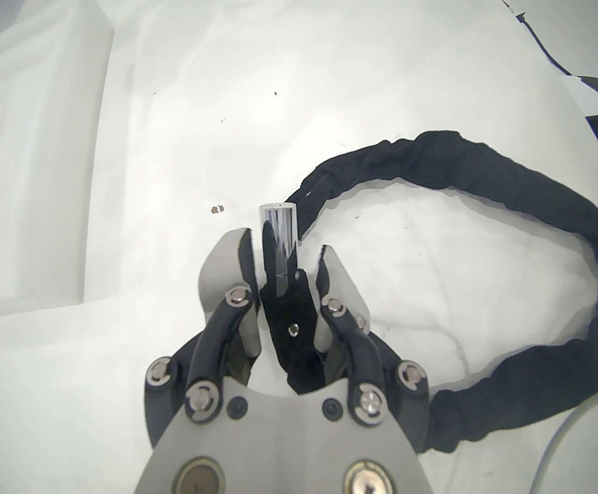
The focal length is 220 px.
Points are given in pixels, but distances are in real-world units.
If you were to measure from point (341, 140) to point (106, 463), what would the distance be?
27.0 cm

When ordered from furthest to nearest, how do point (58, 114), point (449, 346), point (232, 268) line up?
point (58, 114)
point (449, 346)
point (232, 268)

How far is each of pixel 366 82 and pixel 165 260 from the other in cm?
20.1

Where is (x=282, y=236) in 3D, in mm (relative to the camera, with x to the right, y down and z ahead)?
(-2, -7, 111)

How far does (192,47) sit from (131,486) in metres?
0.35

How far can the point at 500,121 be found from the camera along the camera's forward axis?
0.15m

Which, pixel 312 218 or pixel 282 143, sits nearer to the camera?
pixel 312 218

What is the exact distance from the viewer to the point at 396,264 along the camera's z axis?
136 mm

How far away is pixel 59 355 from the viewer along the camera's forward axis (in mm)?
150

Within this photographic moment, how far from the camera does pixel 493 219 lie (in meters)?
0.13

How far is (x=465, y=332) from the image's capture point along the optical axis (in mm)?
124

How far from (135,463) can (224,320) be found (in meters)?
0.14

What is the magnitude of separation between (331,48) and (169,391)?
24.9cm

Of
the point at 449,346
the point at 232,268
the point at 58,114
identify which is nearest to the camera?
the point at 232,268

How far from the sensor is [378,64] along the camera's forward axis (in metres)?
0.17

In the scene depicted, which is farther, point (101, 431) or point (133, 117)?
point (133, 117)

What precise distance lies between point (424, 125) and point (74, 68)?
11.32 inches

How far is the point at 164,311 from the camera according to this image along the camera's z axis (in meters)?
0.15

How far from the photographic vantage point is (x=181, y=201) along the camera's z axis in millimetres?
162

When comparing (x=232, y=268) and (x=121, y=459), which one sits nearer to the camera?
(x=232, y=268)

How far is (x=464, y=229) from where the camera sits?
0.445 ft

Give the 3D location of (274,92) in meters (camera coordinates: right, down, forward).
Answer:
(-0.010, -0.126, 0.174)

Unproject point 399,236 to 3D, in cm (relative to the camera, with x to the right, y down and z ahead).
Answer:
(7.1, -0.9, 14.0)
